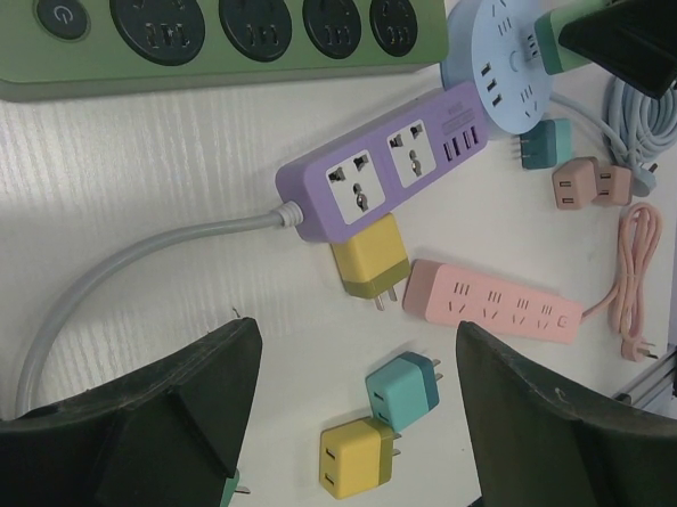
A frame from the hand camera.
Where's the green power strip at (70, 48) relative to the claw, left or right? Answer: Left, as far as I can tell.
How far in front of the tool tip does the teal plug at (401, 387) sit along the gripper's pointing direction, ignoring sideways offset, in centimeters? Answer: 5.4 cm.
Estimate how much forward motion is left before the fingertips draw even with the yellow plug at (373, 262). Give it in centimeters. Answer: It's 10.0 cm.
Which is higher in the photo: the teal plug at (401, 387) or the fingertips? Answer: In the photo, the fingertips appear higher than the teal plug at (401, 387).
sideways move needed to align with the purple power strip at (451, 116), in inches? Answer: About 2.3 in to the right.
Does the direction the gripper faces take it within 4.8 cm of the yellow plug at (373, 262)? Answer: No
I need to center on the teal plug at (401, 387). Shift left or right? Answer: The teal plug at (401, 387)? right.
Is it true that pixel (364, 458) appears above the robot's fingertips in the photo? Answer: No.
